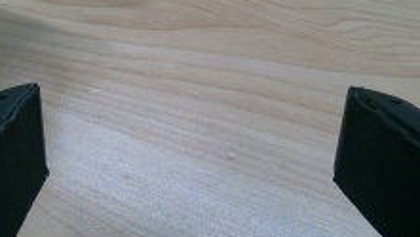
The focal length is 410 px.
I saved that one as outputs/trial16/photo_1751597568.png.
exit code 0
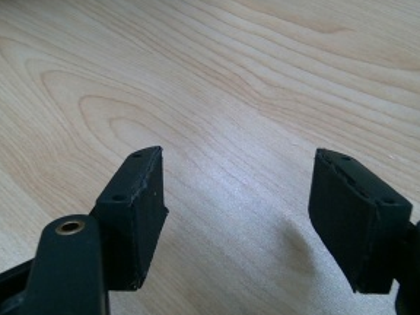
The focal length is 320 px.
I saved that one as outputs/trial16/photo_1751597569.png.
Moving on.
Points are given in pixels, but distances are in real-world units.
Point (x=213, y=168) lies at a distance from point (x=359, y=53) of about 10.7 centimeters.
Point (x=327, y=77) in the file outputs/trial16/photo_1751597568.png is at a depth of 19.8 centimeters.
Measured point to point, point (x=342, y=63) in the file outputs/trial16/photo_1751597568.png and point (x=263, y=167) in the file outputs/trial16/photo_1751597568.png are 7.3 centimeters apart.
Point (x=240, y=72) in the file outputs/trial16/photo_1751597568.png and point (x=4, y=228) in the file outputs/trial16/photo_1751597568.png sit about 13.8 centimeters from each other.
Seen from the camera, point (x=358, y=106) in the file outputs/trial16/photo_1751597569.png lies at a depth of 15.0 centimeters.
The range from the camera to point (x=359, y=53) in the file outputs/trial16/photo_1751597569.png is 17.0 centimeters.
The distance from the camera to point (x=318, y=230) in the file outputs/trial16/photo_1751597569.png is 10.4 centimeters.
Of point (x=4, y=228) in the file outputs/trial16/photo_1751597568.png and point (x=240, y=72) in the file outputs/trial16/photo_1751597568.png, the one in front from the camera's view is point (x=4, y=228) in the file outputs/trial16/photo_1751597568.png.
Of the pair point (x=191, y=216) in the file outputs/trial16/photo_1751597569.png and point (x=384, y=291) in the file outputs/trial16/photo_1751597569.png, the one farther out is point (x=191, y=216) in the file outputs/trial16/photo_1751597569.png.
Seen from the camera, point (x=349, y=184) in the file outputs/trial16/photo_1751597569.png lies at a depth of 8.0 centimeters.
